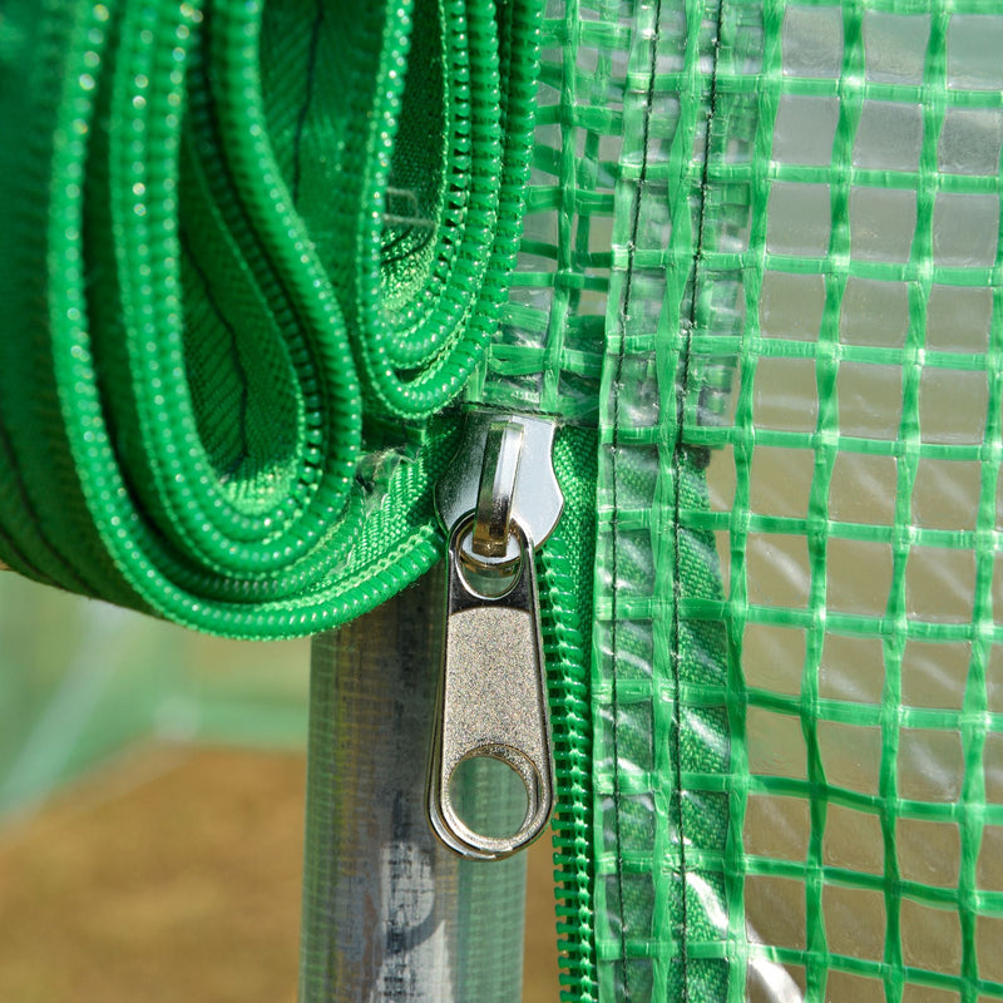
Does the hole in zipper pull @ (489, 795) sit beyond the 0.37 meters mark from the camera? No.
